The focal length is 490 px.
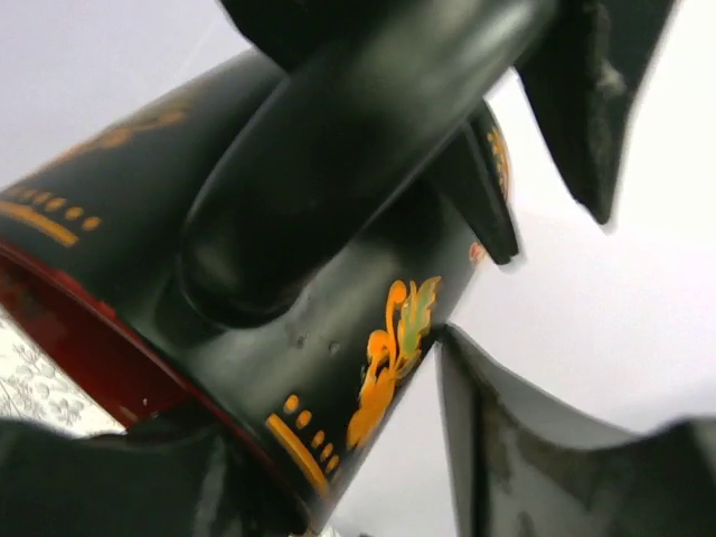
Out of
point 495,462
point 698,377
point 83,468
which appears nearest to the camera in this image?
point 83,468

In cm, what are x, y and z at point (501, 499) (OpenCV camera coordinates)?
(2.1, 3.4, 7.1)

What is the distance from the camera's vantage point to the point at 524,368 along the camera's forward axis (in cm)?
63.5

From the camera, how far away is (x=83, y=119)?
570 mm

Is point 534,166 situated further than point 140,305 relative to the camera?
Yes

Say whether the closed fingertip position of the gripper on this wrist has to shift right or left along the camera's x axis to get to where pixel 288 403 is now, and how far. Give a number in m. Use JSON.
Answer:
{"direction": "left", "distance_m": 0.017}

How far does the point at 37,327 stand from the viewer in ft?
0.427

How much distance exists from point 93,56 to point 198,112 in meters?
0.570

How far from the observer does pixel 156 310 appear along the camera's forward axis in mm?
76

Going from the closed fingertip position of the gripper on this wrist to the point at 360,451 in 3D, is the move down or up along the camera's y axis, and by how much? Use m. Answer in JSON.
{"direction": "down", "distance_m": 0.019}

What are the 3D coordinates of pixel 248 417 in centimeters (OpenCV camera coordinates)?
(-1.8, 2.5, 8.0)

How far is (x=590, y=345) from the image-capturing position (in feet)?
2.063

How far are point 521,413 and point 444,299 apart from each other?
48mm

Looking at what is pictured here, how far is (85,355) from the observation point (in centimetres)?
14.1

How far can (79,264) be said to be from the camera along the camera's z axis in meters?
0.078

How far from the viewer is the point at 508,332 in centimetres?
62.5

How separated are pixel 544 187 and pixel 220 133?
1.822 feet

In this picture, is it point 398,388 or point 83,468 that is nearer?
point 83,468

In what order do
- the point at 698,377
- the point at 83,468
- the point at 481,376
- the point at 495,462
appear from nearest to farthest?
the point at 83,468
the point at 495,462
the point at 481,376
the point at 698,377

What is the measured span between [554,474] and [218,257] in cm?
4.8

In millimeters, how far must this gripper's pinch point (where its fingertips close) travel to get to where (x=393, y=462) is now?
572

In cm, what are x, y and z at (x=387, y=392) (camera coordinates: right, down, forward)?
(0.7, 2.7, 10.7)

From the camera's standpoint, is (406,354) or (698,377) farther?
(698,377)

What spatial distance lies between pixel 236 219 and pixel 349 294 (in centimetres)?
3.8

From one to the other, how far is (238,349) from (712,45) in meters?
0.693

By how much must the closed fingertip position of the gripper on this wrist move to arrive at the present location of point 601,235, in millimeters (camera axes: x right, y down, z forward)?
(303, -62, 449)

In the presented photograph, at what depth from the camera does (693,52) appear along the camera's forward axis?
0.550 metres
